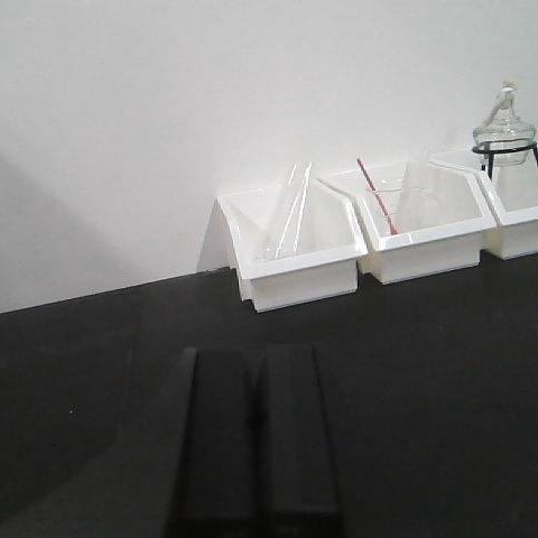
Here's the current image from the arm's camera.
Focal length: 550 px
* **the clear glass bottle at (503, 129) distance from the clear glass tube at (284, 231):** 326 mm
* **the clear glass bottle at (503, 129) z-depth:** 728 mm
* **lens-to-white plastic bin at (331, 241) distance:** 723 mm
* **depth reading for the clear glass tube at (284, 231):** 830 mm
